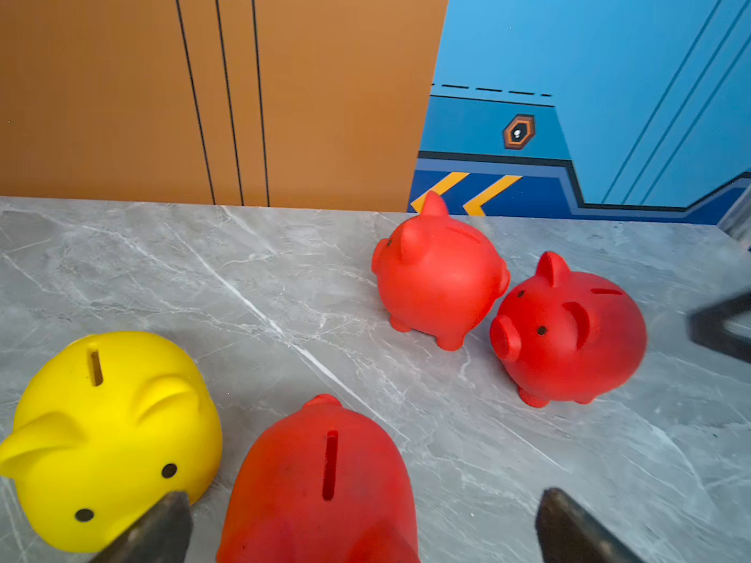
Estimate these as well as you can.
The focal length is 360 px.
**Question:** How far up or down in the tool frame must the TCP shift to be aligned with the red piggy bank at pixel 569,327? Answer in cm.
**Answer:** down 4.6 cm

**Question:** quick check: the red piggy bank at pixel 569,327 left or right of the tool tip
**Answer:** right

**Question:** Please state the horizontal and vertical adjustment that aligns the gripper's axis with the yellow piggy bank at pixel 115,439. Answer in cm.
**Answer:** left 11.7 cm, down 4.0 cm

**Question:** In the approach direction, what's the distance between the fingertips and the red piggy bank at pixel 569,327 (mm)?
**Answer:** 168 mm

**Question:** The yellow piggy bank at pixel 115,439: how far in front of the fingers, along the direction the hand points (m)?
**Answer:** 0.061 m

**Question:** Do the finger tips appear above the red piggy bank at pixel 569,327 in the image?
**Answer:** no

